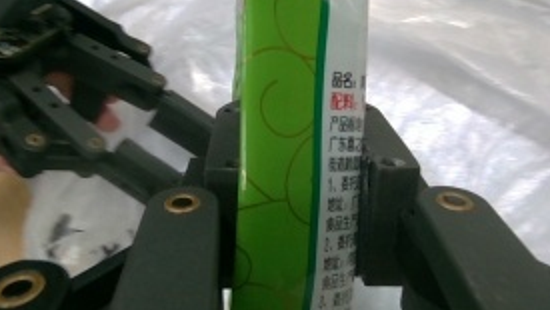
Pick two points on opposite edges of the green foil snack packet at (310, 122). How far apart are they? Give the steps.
Physical span ≈ 2.2 cm
Endpoints: (240, 120), (362, 124)
Span in the image = √((362 - 240)² + (124 - 120)²) = 122 px
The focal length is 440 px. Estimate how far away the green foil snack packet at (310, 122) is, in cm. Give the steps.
Depth = focal length × physical span / span in the image = 440 × 2.2 / 122 = 7.9 cm
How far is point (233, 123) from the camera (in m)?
0.096
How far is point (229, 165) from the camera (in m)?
0.080
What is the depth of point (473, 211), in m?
0.071
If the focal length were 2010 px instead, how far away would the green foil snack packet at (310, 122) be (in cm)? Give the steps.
Depth = focal length × physical span / span in the image = 2010 × 2.2 / 122 = 36.2 cm
